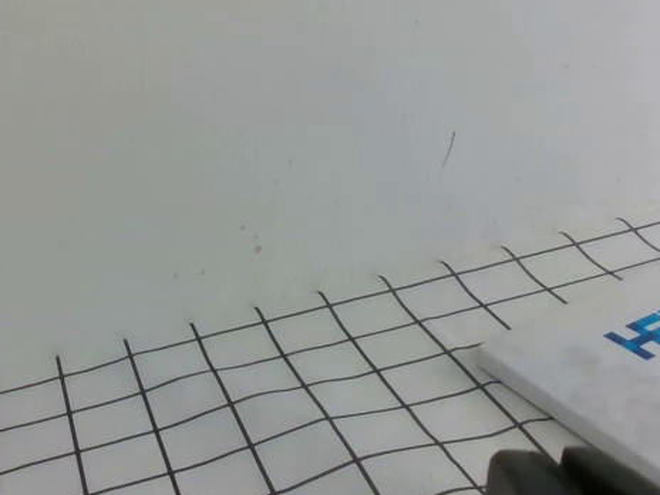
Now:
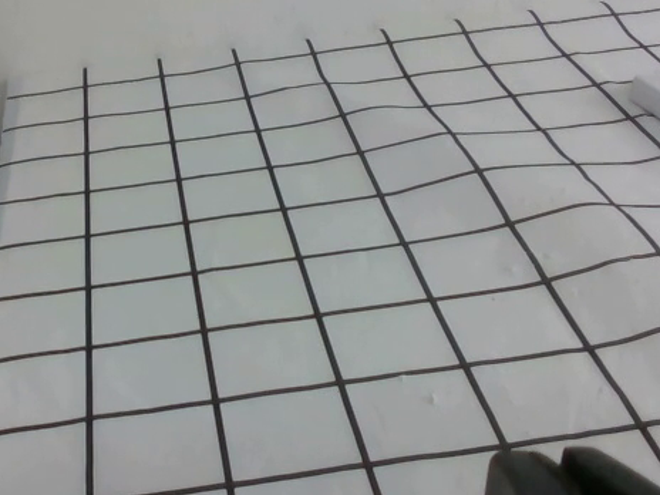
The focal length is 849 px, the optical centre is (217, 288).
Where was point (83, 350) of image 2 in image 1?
out of view
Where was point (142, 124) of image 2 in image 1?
[48, 434]
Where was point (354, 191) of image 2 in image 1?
[251, 492]
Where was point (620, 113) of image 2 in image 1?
[471, 381]
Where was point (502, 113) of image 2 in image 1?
[371, 389]
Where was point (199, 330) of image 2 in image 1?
out of view
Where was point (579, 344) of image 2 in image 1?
out of view
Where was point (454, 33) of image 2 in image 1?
[319, 307]
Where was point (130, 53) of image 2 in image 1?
[29, 356]
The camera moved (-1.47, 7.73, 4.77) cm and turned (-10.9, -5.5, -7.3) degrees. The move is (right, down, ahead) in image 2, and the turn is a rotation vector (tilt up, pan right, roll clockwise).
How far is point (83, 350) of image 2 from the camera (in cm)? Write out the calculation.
In image 1: out of view, so can't triangulate
Depth ≈ 36.7 cm
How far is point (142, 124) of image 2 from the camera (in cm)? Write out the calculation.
In image 1: (48, 434)
Lens distortion: small
Without the rotation = (48, 434) rotated by (10.9, 5.5, 7.3) degrees = (126, 254)
Parallax in y = 254 − 124 = 130 px
Pixels from centre = 254 − 288 = -34 px
Depth = (focal length × move down − pixels from centre × move ahead) / parallax = (849 × 7.73 − (-34) × 4.77) / 130 = (6562.77 − (-162.18)) / 130 = 6724.95 / 130 = 51.7 cm
